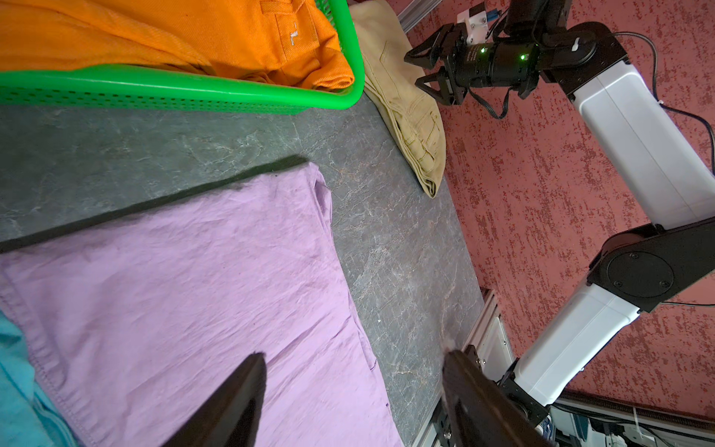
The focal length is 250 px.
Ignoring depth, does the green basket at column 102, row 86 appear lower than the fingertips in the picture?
No.
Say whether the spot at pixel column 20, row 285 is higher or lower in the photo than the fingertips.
Higher.
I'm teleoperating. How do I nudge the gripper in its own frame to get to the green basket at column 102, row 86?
Left: 14.4 cm, up: 8.8 cm, forward: 9.8 cm.
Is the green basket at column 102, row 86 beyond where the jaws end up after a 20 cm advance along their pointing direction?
No.
